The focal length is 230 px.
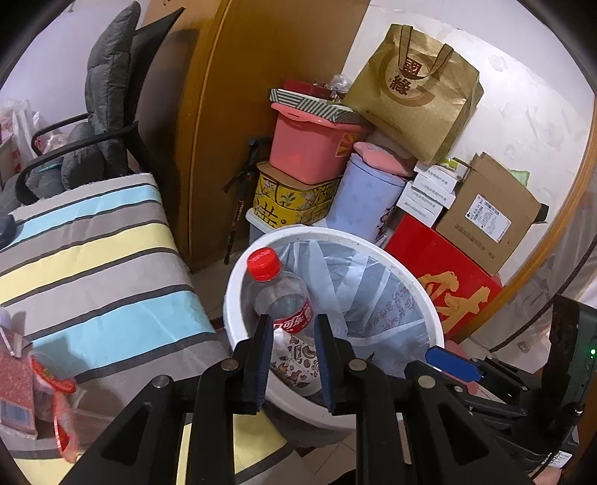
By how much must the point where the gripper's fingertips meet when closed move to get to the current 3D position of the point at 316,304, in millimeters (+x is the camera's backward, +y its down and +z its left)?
(-226, 33, -33)

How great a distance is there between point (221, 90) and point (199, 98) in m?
0.055

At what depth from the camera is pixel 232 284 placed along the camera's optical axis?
19.7 centimetres

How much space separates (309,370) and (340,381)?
0.170 metres

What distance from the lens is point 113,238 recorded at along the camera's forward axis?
0.622 ft

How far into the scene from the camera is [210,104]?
0.422m

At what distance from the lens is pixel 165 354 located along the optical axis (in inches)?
5.36

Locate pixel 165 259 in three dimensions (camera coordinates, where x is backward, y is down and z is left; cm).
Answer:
(-19.7, -0.3, 12.6)

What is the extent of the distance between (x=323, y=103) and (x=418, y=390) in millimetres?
573

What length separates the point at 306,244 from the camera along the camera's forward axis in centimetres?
29.5

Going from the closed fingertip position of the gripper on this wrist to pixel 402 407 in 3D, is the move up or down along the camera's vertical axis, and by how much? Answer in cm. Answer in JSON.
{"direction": "down", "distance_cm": 1.7}

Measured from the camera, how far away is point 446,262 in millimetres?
558

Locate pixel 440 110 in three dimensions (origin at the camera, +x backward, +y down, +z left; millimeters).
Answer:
(-359, -342, -328)

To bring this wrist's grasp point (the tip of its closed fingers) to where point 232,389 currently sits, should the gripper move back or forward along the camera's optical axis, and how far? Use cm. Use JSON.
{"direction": "back", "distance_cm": 6.3}

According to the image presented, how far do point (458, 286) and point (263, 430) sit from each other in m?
0.671

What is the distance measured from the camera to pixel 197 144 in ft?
1.577

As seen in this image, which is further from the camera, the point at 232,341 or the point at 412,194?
the point at 412,194

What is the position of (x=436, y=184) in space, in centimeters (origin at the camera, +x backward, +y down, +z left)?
(-48.2, -19.8, -35.8)

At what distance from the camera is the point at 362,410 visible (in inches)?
2.22

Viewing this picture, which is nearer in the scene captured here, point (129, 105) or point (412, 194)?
point (129, 105)

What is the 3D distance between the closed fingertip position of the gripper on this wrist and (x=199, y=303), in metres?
0.099

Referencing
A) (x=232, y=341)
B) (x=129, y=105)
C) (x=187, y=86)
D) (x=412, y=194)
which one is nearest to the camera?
(x=232, y=341)

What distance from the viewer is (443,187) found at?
1.554 ft

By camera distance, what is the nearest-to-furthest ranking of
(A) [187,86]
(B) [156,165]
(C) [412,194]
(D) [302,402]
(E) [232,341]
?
1. (D) [302,402]
2. (E) [232,341]
3. (A) [187,86]
4. (B) [156,165]
5. (C) [412,194]

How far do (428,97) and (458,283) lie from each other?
1.688ft

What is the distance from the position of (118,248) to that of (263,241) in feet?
0.527
